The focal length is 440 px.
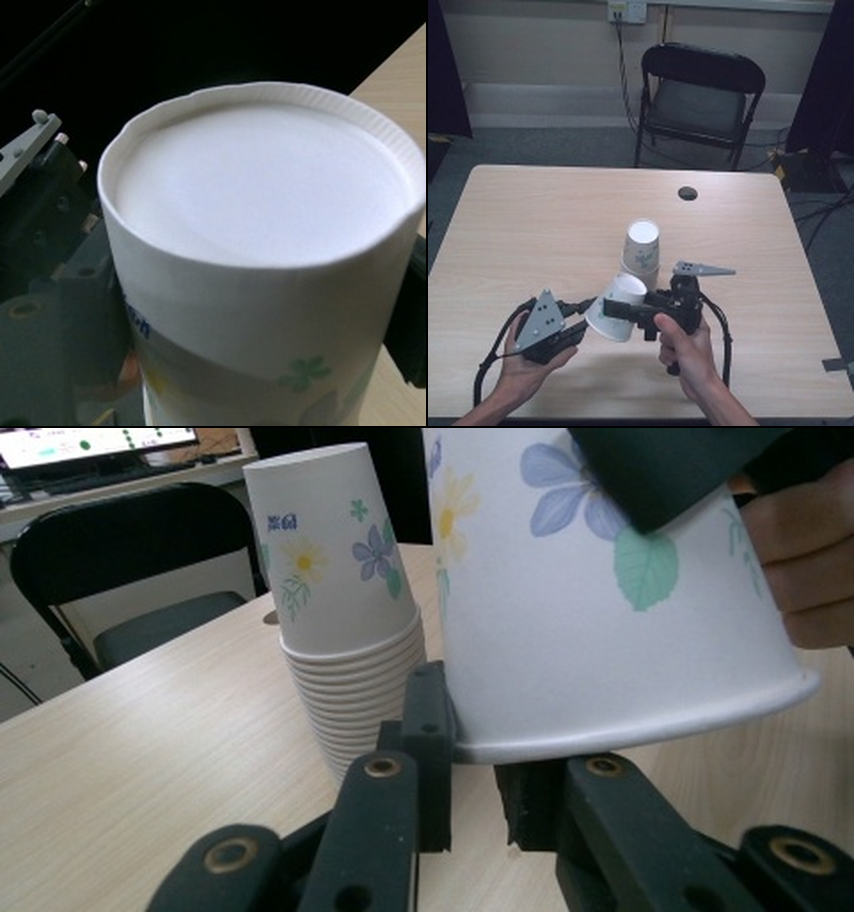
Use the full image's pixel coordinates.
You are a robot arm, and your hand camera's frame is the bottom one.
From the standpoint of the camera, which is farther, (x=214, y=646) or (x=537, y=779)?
(x=214, y=646)

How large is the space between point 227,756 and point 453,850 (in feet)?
0.596

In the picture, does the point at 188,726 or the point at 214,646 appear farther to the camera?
the point at 214,646

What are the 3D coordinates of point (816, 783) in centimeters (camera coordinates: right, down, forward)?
(20.1, 5.9, 22.4)

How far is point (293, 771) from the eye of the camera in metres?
0.286

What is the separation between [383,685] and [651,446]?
0.158 meters

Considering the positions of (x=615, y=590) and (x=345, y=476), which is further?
(x=345, y=476)

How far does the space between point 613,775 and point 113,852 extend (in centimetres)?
29.2

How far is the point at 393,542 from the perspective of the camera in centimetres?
20.1

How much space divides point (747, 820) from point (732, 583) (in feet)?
0.634

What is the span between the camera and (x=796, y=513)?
0.136 m

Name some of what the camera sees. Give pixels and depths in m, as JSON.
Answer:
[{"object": "cup", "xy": [604, 609], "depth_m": 0.076}]

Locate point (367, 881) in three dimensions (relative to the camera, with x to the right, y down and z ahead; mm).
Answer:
(-7, 24, 49)

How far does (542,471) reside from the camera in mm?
80

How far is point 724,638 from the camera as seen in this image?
0.243 feet

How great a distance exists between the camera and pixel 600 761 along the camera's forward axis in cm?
7.4

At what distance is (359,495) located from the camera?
0.178 meters

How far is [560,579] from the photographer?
0.078 metres
